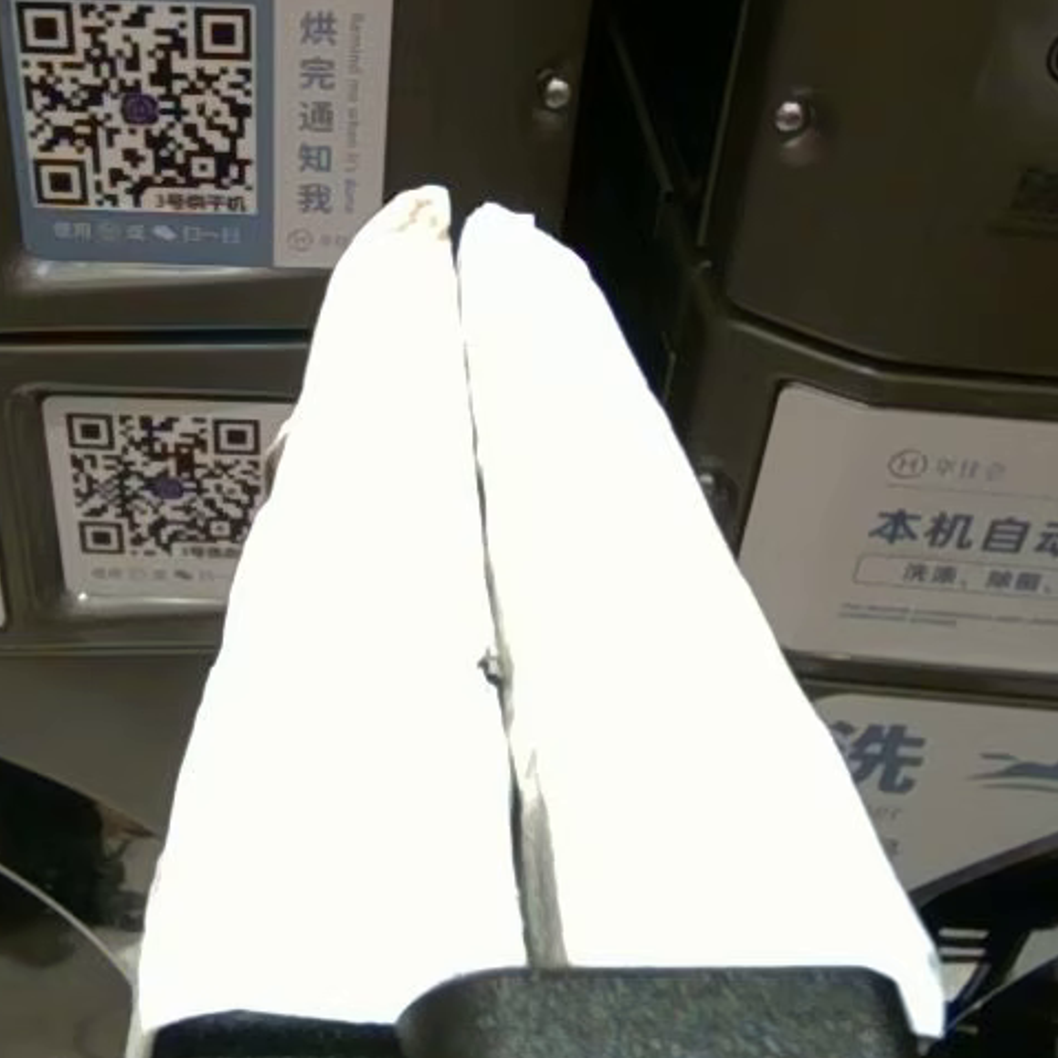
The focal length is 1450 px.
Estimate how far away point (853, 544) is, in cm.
46.3
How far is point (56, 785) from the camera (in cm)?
56.7
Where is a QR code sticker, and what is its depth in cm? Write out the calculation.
Position in the image: (138, 69)
Endpoints: (22, 103), (256, 109)
Apparent span = √((256 − 22)² + (109 − 103)²) = 234 px
Actual span ≈ 6.2 cm
Depth = focal length × actual span ÷ apparent span = 1450 × 6.2 ÷ 234 = 38.4 cm
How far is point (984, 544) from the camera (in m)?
0.456
